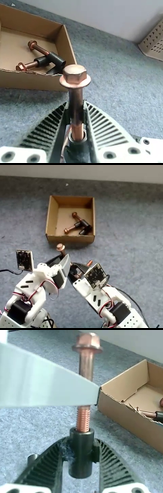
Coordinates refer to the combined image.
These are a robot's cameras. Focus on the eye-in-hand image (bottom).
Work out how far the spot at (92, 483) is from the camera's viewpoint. 0.192 m
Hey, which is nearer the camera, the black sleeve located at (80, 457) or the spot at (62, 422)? the black sleeve located at (80, 457)
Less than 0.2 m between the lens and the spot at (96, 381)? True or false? false
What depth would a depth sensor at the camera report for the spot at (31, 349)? 0.479 m
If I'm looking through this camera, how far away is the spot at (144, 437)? 0.232 m
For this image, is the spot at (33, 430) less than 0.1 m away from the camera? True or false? false
